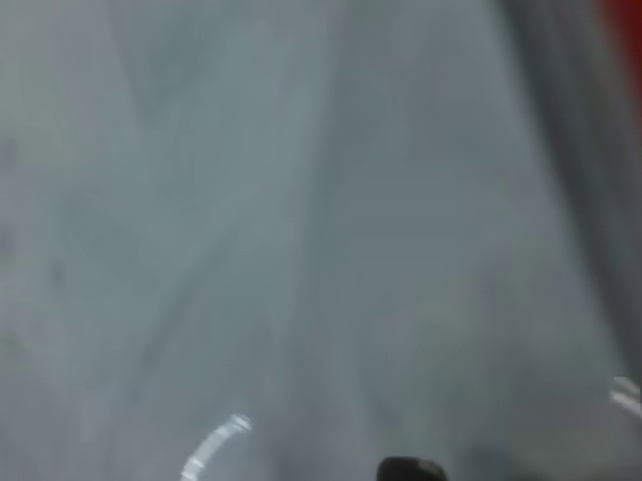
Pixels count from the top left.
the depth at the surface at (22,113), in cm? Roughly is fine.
About 25 centimeters from the camera.
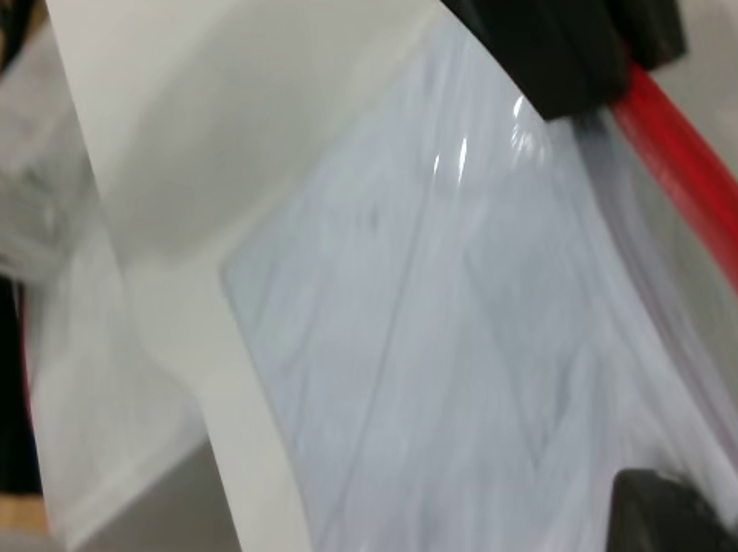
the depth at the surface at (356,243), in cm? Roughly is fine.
About 36 centimeters from the camera.
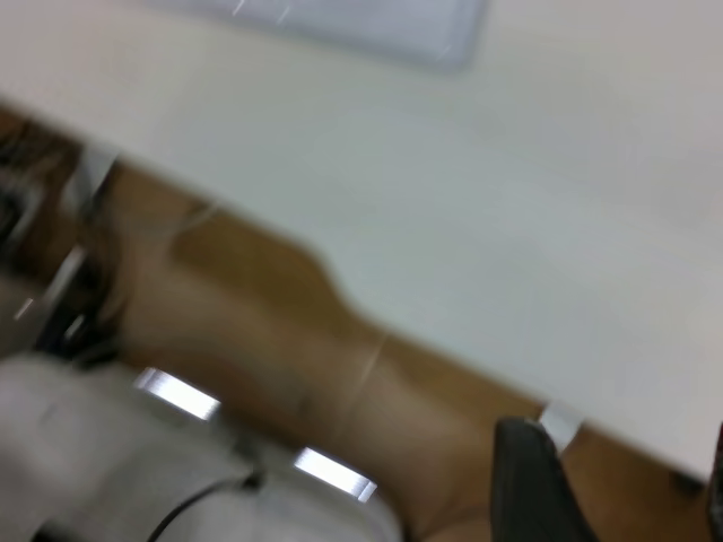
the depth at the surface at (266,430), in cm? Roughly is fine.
About 121 centimeters from the camera.
